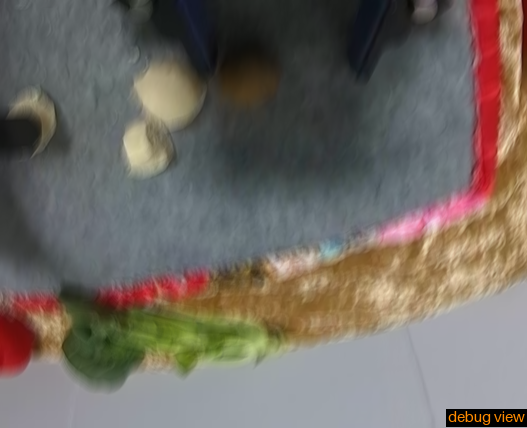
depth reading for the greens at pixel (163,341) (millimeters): 227
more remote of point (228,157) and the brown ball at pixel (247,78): point (228,157)
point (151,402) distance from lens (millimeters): 286
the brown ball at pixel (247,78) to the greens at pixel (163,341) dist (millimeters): 202
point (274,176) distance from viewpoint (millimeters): 150
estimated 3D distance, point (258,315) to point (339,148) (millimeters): 139
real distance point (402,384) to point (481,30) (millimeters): 250
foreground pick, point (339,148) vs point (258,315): point (339,148)
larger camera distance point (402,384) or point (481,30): point (402,384)
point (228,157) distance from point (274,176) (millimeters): 23
